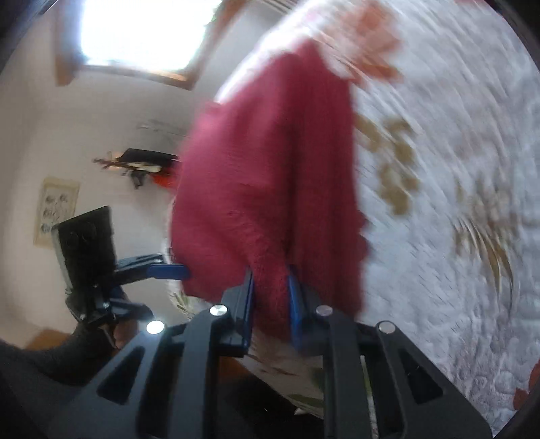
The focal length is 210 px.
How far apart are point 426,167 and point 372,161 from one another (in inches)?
1.81

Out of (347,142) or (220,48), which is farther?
(220,48)

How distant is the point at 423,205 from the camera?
4.92 inches

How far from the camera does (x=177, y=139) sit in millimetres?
2698

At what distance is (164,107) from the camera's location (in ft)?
7.174

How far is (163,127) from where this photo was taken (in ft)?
8.312

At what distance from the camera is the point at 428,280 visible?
0.113 metres

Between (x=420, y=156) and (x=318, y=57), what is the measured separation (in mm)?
135

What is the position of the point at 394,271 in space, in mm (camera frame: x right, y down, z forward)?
(90, 37, 129)

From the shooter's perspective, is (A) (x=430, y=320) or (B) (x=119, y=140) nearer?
(A) (x=430, y=320)

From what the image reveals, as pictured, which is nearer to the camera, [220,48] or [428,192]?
[428,192]

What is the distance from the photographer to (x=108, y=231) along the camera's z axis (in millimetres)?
169

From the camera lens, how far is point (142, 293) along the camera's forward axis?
7.019 feet

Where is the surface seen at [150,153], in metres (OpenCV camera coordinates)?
(-1.419, -0.782, 2.049)

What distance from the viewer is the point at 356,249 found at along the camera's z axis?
143 mm

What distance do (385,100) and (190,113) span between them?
2.819 meters

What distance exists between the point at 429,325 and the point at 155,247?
2.876 meters

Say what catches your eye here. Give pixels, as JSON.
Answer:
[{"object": "red garment", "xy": [270, 175]}]
